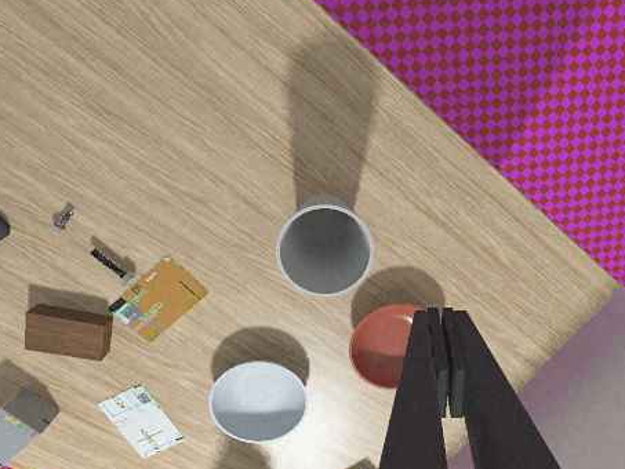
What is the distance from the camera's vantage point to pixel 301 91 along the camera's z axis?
0.424 m

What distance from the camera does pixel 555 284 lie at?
468 millimetres

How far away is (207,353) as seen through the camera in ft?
1.638

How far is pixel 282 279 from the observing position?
47.4cm

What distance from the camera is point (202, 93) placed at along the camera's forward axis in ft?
1.404

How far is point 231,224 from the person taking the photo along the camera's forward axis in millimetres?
460

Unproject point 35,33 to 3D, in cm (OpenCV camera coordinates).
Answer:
(-21.9, -16.1, 42.1)

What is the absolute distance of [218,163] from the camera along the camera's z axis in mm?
444

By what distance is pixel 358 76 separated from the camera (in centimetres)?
41.9

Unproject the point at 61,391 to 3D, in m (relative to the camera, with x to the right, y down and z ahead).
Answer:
(-0.261, 0.169, 0.514)

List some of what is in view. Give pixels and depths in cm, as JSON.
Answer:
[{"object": "block", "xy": [68, 333], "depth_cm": 47.2}, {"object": "card", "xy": [159, 300], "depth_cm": 48.2}, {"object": "bowl", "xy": [381, 344], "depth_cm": 48.8}, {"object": "bolt", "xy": [113, 268], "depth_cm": 46.4}, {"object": "cup", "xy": [324, 247], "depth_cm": 45.1}]
